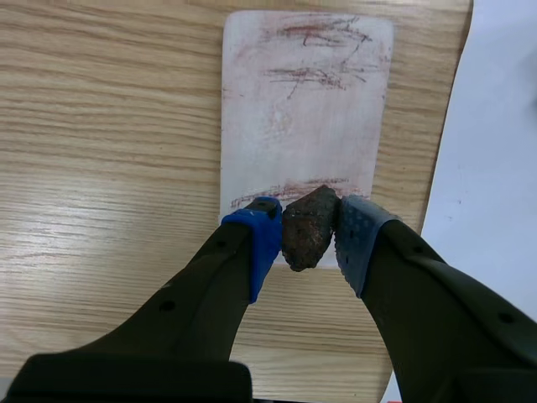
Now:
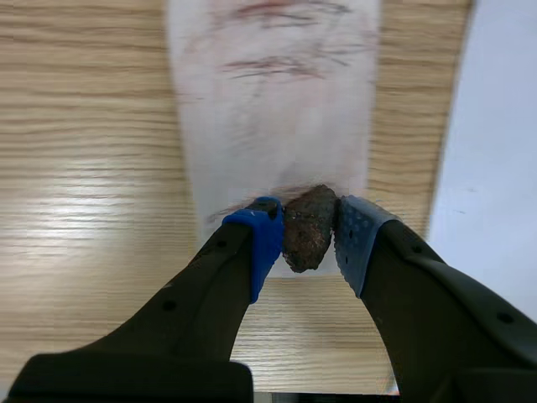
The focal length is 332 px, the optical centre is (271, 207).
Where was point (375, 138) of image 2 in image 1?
[380, 149]
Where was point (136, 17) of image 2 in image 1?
[196, 28]
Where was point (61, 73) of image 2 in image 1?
[122, 66]
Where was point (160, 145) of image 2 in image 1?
[196, 137]
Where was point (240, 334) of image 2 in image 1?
[241, 332]
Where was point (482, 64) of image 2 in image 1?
[467, 94]
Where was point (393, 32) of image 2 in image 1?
[399, 62]
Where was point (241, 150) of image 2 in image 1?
[270, 144]
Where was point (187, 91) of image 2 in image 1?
[232, 89]
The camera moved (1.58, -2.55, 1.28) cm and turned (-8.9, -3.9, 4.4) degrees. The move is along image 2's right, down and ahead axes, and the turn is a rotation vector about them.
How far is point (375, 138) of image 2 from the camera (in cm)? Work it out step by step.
Same point in image 1: (380, 149)
Lens distortion: small
Corrected for the turn = (380, 149) rotated by (8.9, 3.9, -4.4) degrees = (404, 82)
Disparity in y = 82 − 138 = -56 px
Pixels from centre = 82 − 207 = -125 px
Depth = (focal length × move down − pixels from centre × move ahead) / disparity = (332 × (-2.55) − (-125) × 1.28) / (-56) = (-846.6 − (-160)) / (-56) = -686.6 / (-56) = 12.3 cm
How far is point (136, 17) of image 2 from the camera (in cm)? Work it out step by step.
Same point in image 1: (196, 28)
Lens distortion: small
Corrected for the turn = (196, 28) rotated by (8.9, 3.9, -4.4) degrees = (196, -35)
Disparity in x = 196 − 136 = 60 px
Pixels from centre = 196 − 271 = -75 px
Depth = (focal length × move right − pixels from centre × move ahead) / disparity = (332 × 1.58 − (-75) × 1.28) / 60 = (524.56 − (-96)) / 60 = 620.56 / 60 = 10.3 cm
